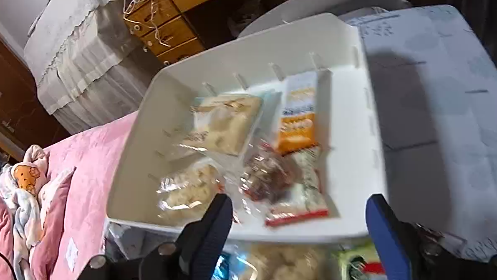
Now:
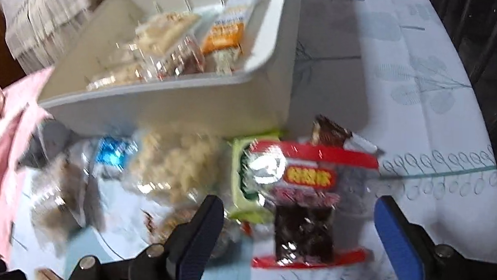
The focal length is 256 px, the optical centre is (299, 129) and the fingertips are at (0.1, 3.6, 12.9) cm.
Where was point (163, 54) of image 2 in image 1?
[237, 155]
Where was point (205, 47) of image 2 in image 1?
[281, 144]
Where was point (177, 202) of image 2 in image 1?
out of view
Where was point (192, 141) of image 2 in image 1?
[297, 256]
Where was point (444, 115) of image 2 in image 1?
out of view
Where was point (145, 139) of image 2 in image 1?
[250, 261]
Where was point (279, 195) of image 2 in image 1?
out of view
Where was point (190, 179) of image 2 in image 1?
out of view
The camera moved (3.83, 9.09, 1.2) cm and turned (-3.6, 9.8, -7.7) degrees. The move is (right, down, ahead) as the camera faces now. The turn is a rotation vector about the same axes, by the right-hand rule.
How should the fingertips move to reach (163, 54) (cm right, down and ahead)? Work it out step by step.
Match in image 1: (237, 155)
Lens distortion: too large to triangulate
Estimated depth: about 26.8 cm
Right of the camera: about -16.4 cm
Down from the camera: about -9.0 cm
From the fingertips = (right, down, depth) - fingertips = (-16.4, -9.0, 26.8) - (0.1, 3.6, 12.9) = (-16.5, -12.6, 13.9) cm
If I closed now, would that point be between the fingertips? no
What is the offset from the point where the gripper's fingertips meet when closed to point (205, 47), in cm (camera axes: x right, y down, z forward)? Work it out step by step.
Match in image 1: (281, 144)
Lens distortion: too large to triangulate
Estimated depth: about 27.7 cm
Right of the camera: about -11.1 cm
Down from the camera: about -9.7 cm
From the fingertips = (right, down, depth) - fingertips = (-11.1, -9.7, 27.7) - (0.1, 3.6, 12.9) = (-11.2, -13.3, 14.8) cm
If I closed now, would that point be between the fingertips? no
